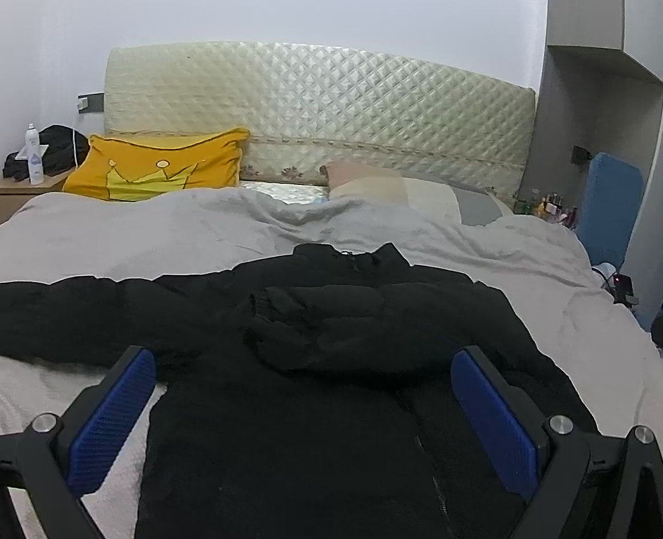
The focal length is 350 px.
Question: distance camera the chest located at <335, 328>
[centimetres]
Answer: 43.2

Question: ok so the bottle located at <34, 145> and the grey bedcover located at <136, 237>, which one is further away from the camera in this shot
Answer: bottle

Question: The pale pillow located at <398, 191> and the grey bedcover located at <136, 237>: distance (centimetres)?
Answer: 72.1

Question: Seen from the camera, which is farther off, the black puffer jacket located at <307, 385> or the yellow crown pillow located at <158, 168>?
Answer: yellow crown pillow

